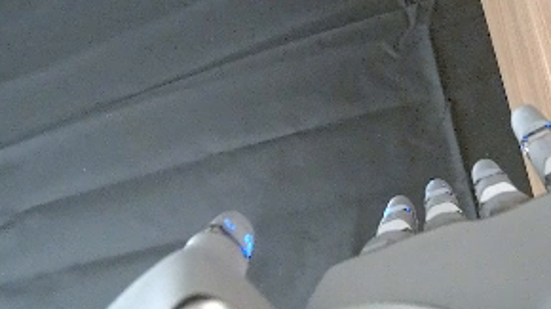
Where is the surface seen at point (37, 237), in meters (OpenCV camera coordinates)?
(-0.289, 0.094, 0.634)

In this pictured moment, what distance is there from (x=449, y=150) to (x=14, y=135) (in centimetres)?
57.2

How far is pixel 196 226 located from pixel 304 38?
24.8 centimetres

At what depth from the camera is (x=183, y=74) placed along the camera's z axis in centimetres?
57.7

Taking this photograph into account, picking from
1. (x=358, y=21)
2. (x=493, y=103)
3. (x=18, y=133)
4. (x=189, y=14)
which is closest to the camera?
(x=493, y=103)

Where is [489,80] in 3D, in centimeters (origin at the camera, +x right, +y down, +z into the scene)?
(24.7, -7.8, 44.5)

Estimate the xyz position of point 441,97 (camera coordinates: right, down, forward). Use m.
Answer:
(0.195, -0.061, 0.463)

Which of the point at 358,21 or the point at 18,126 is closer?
the point at 358,21

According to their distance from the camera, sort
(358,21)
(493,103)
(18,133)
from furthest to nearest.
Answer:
(18,133) > (358,21) > (493,103)

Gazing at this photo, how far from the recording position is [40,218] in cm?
63.4

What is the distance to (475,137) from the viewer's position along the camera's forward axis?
1.474 ft

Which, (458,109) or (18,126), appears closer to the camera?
(458,109)

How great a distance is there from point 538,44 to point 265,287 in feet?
1.254

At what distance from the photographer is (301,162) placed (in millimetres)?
515

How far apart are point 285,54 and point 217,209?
0.193 metres

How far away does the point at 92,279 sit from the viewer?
60.0cm

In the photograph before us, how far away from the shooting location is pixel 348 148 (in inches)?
19.53

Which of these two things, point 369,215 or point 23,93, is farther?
point 23,93

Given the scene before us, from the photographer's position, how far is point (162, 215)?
0.573 metres

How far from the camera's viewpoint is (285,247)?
515mm

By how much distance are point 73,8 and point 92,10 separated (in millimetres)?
30

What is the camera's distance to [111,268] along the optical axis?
593 millimetres

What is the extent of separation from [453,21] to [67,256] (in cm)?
54.8
